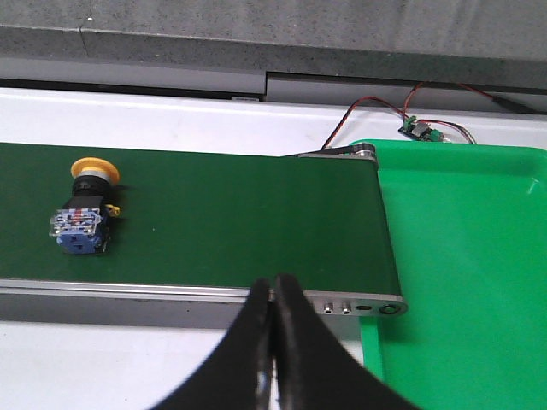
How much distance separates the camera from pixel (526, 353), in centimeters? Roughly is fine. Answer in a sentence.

The estimated depth of pixel (526, 353) from the camera is 36cm.

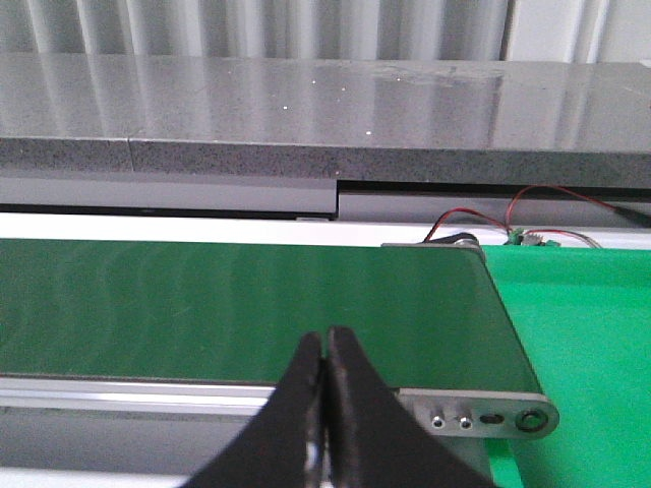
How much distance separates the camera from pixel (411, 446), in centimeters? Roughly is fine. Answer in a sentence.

The estimated depth of pixel (411, 446) from the camera is 7cm.

